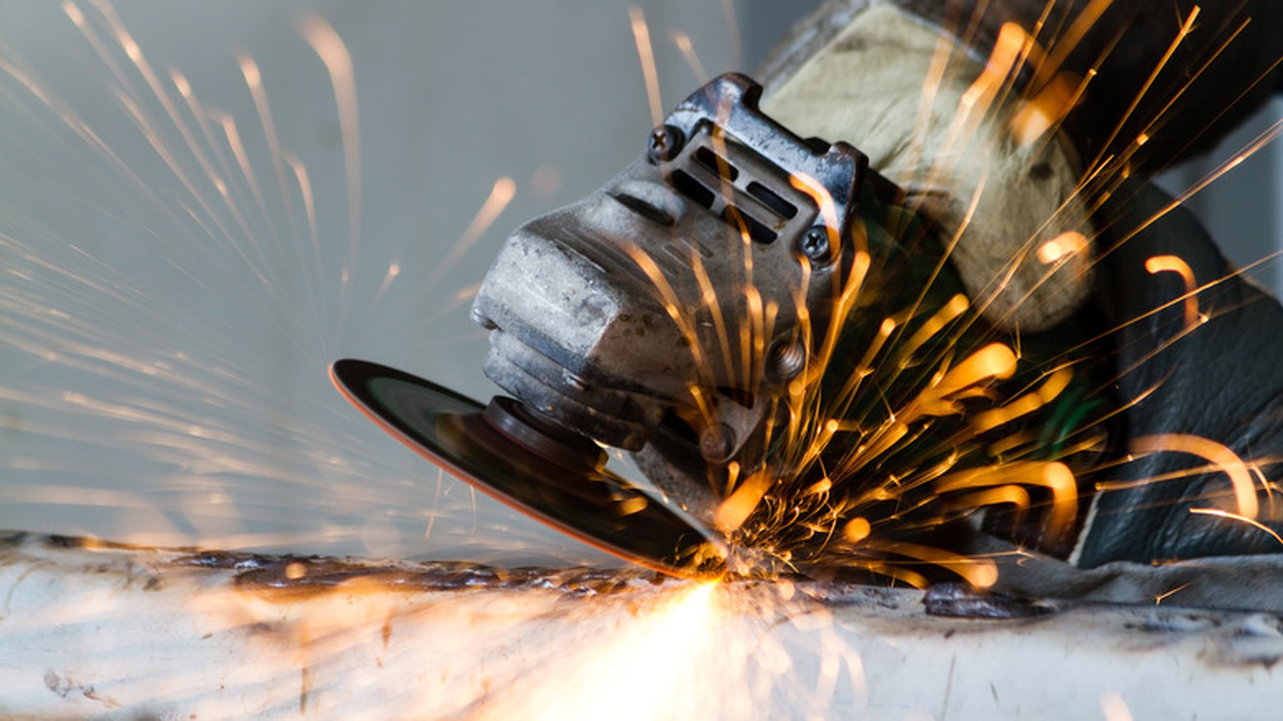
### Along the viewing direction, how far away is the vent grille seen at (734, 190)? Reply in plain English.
Close to 49.9cm.

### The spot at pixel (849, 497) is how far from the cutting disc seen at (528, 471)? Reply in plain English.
approx 12.3cm

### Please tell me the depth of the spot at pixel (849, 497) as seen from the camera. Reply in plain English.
Somewhere near 55.1cm.

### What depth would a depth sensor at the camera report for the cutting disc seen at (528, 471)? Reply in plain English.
It's about 47.4cm away.

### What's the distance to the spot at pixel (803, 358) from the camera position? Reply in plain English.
It's roughly 49.1cm from the lens.

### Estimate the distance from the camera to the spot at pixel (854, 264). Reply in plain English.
About 49.5cm from the camera.

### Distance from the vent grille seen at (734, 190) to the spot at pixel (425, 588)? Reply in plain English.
Roughly 14.2cm.

